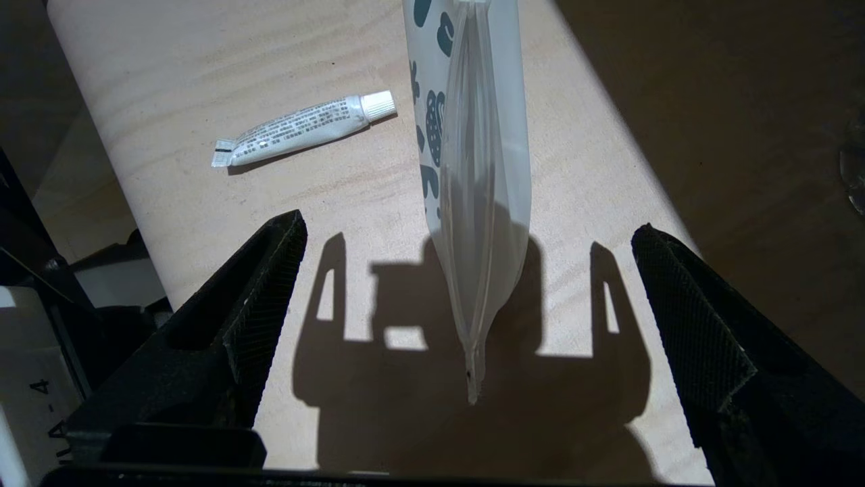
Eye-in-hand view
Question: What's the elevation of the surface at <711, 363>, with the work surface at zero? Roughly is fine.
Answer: 9 centimetres

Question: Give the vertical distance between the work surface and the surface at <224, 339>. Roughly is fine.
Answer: 10 centimetres

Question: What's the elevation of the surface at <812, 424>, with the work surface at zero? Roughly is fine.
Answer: 11 centimetres

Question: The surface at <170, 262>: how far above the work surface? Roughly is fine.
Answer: 0 centimetres

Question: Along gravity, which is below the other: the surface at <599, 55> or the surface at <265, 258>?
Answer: The surface at <599, 55>

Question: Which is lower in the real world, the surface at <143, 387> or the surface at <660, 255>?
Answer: The surface at <660, 255>

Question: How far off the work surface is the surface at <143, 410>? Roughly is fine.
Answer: 11 centimetres

